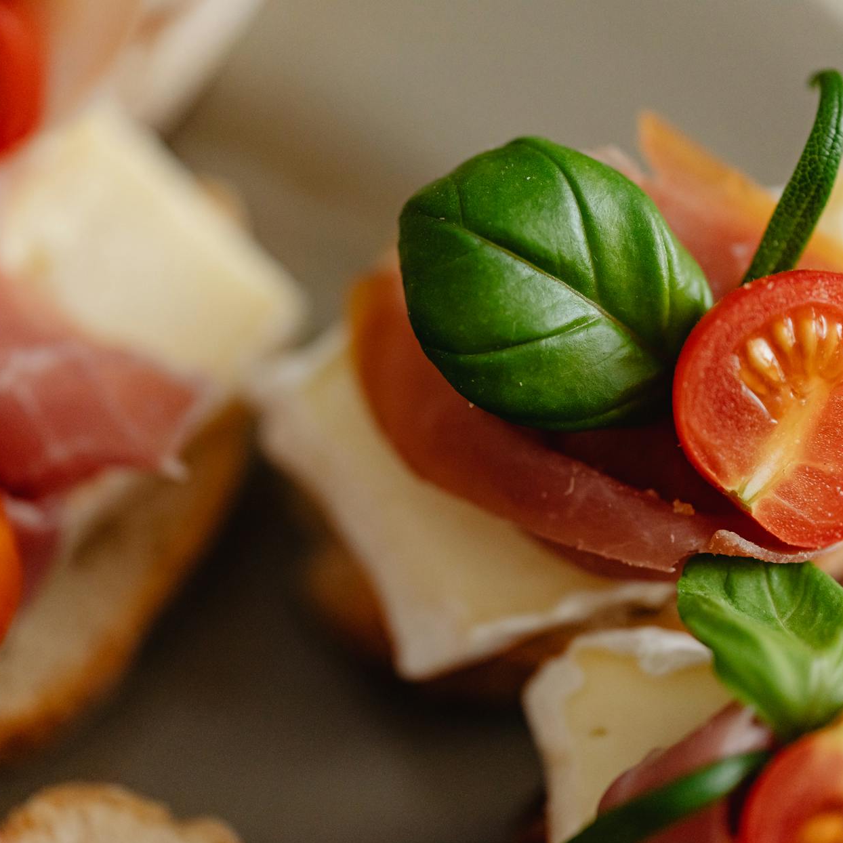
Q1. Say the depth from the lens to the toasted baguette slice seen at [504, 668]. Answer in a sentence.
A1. The distance from the camera to the toasted baguette slice seen at [504, 668] is 0.195 m.

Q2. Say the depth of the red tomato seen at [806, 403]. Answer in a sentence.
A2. The distance from the camera to the red tomato seen at [806, 403] is 0.145 m.

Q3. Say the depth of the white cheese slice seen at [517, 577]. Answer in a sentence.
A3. The distance from the camera to the white cheese slice seen at [517, 577] is 0.177 m.

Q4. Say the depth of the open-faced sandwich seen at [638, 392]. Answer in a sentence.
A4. The distance from the camera to the open-faced sandwich seen at [638, 392] is 0.149 m.

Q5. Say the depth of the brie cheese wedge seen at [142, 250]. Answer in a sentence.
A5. The distance from the camera to the brie cheese wedge seen at [142, 250] is 0.207 m.

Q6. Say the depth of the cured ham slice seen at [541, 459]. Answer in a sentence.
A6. The distance from the camera to the cured ham slice seen at [541, 459] is 0.159 m.

